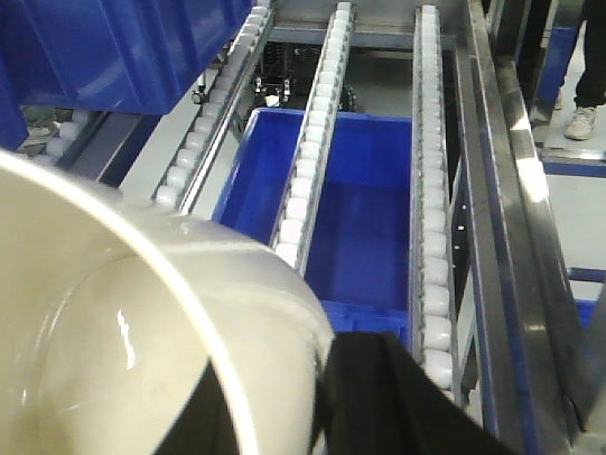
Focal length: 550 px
67 cm: is the spot at pixel column 294, row 0 farther than that from the camera?
yes

Between the spot at pixel column 217, row 93 and the spot at pixel column 394, row 416, which is at greater depth? Answer in a sentence.
Of the spot at pixel column 217, row 93 and the spot at pixel column 394, row 416, the more distant from the viewpoint is the spot at pixel column 217, row 93.

Determine the distance from the spot at pixel column 394, row 416 to the spot at pixel column 17, row 111. Answer in a sentence.
From the spot at pixel column 394, row 416 to the spot at pixel column 17, row 111 it is 68.1 cm.

